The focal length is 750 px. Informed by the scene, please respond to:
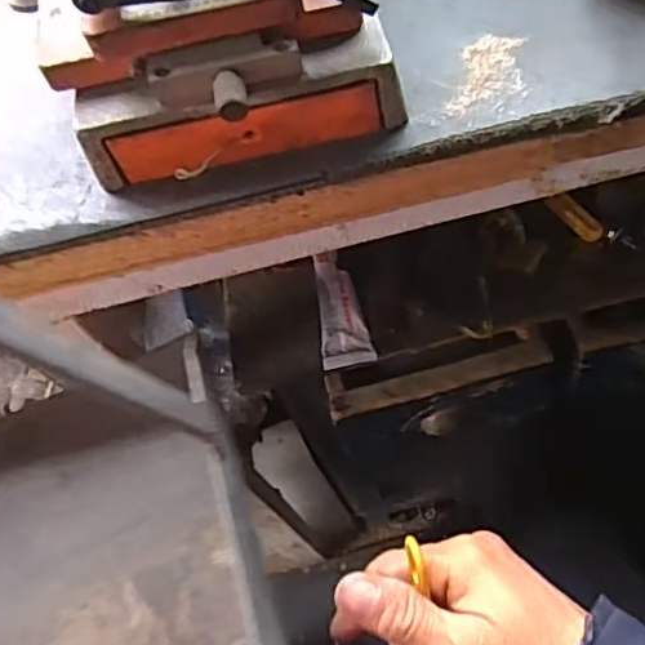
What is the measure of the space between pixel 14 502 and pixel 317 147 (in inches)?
10.34

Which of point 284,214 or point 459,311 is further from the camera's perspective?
point 459,311

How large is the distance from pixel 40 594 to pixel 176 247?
0.20m

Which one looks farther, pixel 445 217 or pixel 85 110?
pixel 445 217

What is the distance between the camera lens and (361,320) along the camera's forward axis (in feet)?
1.94

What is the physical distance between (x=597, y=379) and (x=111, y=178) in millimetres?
466

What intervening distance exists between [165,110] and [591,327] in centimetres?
43.0

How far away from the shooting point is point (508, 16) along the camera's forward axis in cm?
42.2

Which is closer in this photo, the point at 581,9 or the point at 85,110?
the point at 85,110

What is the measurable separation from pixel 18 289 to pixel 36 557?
0.482ft

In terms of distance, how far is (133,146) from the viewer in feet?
1.24

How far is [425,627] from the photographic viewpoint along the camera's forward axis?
1.047 feet

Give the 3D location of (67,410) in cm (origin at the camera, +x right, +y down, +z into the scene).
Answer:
(-14.5, 5.1, 46.2)

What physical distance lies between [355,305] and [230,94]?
0.901 ft

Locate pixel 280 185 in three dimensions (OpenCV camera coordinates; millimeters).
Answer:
(-20, -70, 384)

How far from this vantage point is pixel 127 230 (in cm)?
39.2

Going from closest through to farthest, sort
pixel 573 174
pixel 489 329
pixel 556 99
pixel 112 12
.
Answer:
pixel 112 12 < pixel 556 99 < pixel 573 174 < pixel 489 329

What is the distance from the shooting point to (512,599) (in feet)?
1.07

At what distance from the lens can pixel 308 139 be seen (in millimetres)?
388

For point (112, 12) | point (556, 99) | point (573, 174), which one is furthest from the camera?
point (573, 174)

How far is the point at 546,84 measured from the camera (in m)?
0.38

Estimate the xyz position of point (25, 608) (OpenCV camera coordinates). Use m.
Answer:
(-0.154, 0.150, 0.425)

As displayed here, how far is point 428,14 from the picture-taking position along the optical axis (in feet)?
1.42
